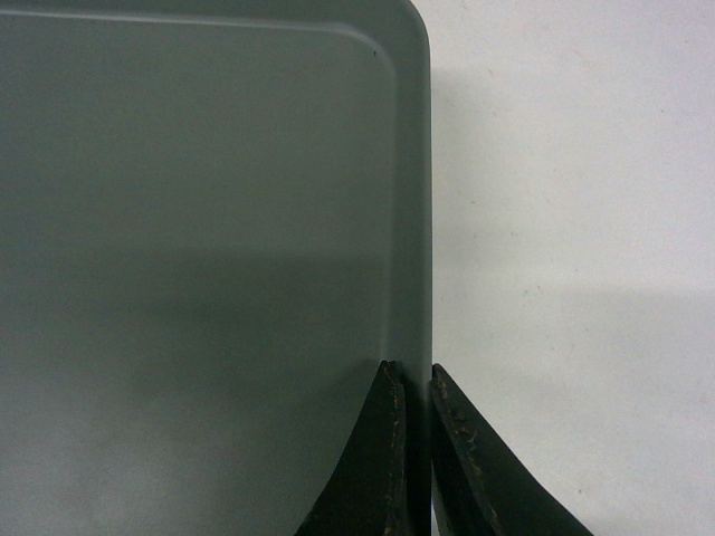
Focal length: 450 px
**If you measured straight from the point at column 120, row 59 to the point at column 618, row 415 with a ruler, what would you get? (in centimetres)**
20.0 centimetres.

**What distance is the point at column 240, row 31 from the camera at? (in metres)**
0.145 metres.

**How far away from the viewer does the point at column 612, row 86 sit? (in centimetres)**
20.6 centimetres.

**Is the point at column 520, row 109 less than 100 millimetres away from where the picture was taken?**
No.

